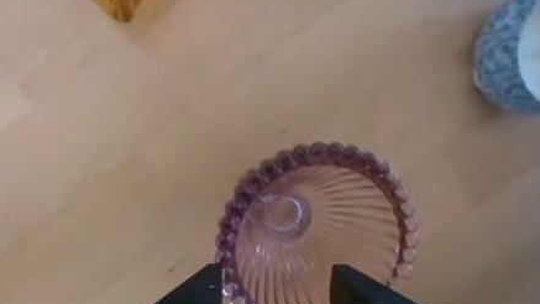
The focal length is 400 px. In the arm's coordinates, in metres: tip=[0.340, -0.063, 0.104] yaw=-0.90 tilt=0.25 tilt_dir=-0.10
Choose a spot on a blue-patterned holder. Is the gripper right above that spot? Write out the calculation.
Blue-patterned holder: pixel (497, 71)
Spot straight below the gripper: (222, 212)
Error right in the picture ≈ 0.130 m
Error up in the picture ≈ 0.072 m
Picture right, in the arm's axes = (cos(yaw), sin(yaw)) = (cos(-0.90), sin(-0.90)) = (0.622, -0.783)
Picture up, in the arm's axes = (-sin(yaw), cos(yaw)) = (0.783, 0.622)
Move = error right × picture right + error up × picture up = 0.130 × (0.622, -0.783) + 0.072 × (0.783, 0.622) = (0.137, -0.057) m
New position = tip + move = (0.340, -0.063) + (0.137, -0.057) = (0.477, -0.120) m
Distance to move = √(0.137² + (-0.057)²) = 0.148 m
Lined up (within 0.02 m)? 0.148 ≥ 0.02, so no
